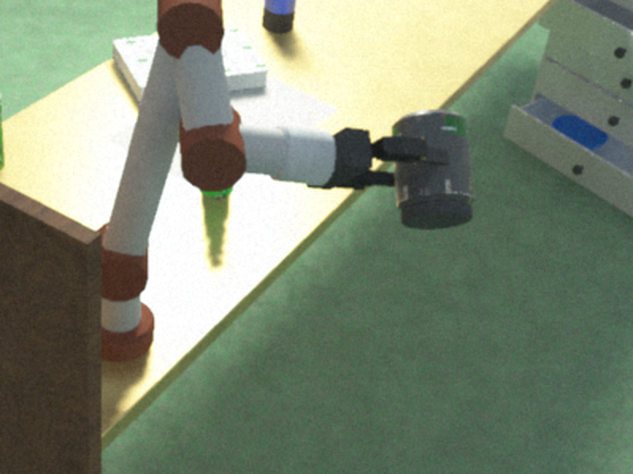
(1) Is it the point at (x=115, y=347) or the point at (x=552, y=80) that's closer to the camera?
Solution: The point at (x=115, y=347)
(2) Work out how far the jar seen at (x=432, y=183) is from the camera's viewpoint.
Solution: 113 cm
(3) distance from camera to the point at (x=365, y=431)?
Solution: 204 cm
(4) I need to know which is nearer the camera, the point at (x=467, y=191) or the point at (x=135, y=95).
Solution: The point at (x=467, y=191)
